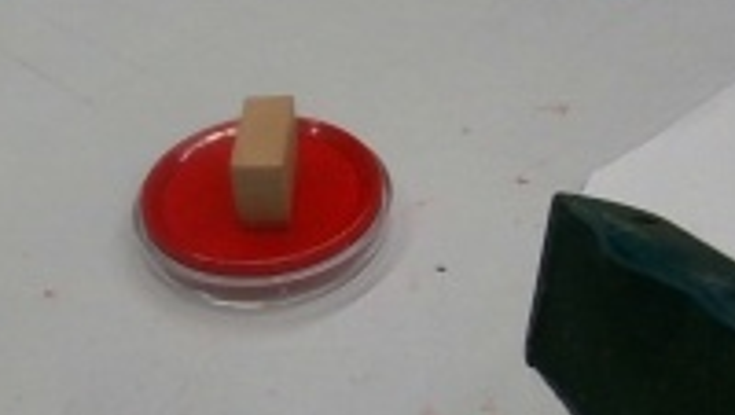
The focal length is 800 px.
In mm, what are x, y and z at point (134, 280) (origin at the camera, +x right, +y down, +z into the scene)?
(-73, 22, 241)

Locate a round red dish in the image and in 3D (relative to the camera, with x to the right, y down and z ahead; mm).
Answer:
[189,218], at (-55, 3, 243)

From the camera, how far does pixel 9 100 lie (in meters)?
0.32

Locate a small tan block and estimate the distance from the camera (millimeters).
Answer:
(266, 163), 223 millimeters

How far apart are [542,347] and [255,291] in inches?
4.99

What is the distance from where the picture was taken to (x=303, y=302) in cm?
23.3

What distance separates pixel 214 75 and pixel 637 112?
15.8cm

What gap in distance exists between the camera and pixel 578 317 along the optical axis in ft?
0.34

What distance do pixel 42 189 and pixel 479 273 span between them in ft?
0.51

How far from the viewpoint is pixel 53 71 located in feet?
1.12

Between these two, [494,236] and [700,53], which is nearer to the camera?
[494,236]

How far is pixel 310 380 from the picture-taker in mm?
211

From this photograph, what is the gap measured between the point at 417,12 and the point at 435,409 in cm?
20.8

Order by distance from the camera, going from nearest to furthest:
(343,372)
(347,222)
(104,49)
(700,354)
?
(700,354) < (343,372) < (347,222) < (104,49)

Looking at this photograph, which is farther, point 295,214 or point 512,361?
point 295,214

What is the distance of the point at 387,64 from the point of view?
1.090 feet

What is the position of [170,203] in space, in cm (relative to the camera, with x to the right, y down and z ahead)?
(-6.2, -0.2, 24.8)

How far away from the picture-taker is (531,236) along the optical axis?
0.834 feet

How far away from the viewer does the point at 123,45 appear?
13.97 inches
